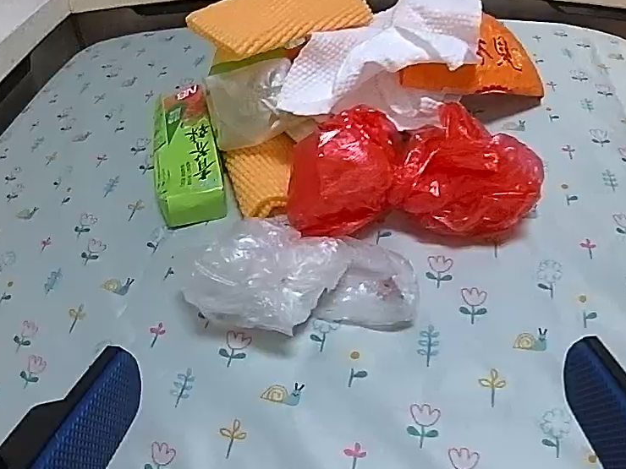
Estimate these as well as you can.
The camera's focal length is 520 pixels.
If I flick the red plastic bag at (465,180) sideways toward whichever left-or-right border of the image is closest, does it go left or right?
Right.
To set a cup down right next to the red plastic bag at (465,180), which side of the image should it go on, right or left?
Right.
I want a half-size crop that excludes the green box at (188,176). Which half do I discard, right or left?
Left.
